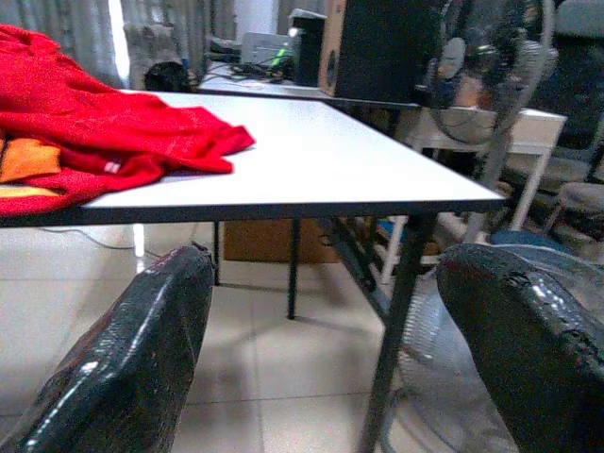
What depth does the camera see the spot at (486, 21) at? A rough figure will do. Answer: Roughly 912 mm from the viewpoint.
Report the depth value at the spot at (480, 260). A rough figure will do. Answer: Around 85 mm.
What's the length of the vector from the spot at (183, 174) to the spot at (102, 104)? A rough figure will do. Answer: I'd say 144 mm.
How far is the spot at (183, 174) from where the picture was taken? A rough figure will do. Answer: Approximately 421 mm.
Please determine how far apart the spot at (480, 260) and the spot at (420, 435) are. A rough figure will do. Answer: My estimate is 1000 mm.
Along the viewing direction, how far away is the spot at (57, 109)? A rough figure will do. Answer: About 394 mm.
